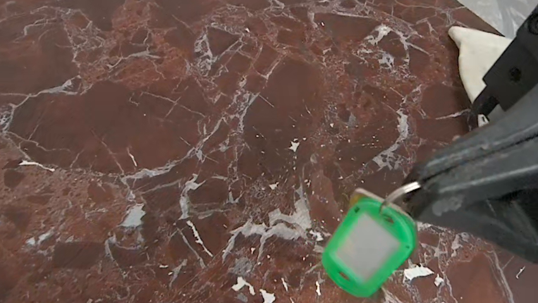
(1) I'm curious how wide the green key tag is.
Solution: 0.8 inches
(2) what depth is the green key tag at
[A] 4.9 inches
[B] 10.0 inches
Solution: A
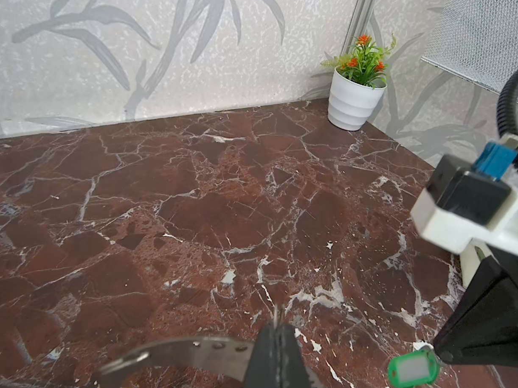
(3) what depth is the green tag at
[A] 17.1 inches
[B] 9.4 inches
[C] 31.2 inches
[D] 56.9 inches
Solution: B
